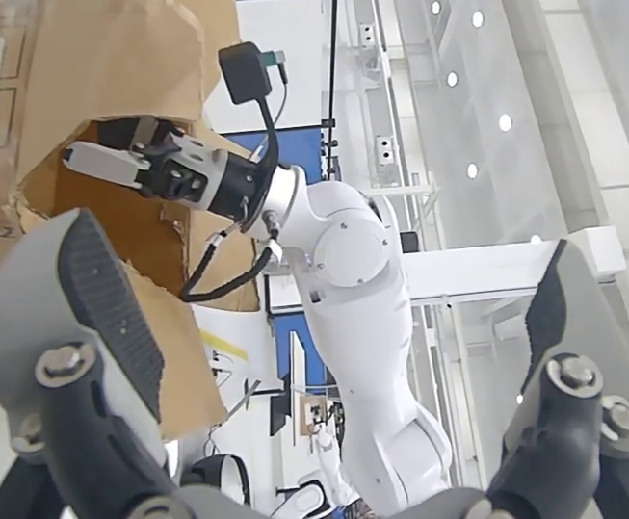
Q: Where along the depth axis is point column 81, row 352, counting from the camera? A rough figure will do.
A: 8 cm
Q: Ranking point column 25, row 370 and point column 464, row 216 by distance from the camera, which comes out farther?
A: Point column 464, row 216
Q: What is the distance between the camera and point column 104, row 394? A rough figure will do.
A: 8 cm
